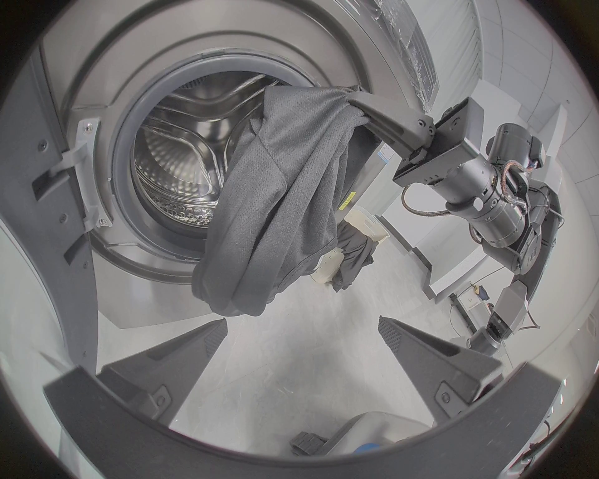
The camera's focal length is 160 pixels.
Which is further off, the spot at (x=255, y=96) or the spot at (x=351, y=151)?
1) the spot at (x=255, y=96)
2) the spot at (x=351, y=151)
1)
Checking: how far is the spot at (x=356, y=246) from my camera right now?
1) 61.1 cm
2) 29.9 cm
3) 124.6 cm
1)
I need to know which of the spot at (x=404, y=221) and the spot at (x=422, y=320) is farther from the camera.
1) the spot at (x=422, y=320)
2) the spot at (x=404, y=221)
2)
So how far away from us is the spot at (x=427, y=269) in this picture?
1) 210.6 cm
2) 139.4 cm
1)
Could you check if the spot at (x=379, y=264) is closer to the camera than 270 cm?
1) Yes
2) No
1)
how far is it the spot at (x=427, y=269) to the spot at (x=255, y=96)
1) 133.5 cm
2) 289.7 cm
2)
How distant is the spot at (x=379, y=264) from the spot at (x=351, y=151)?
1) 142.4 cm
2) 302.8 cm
1)
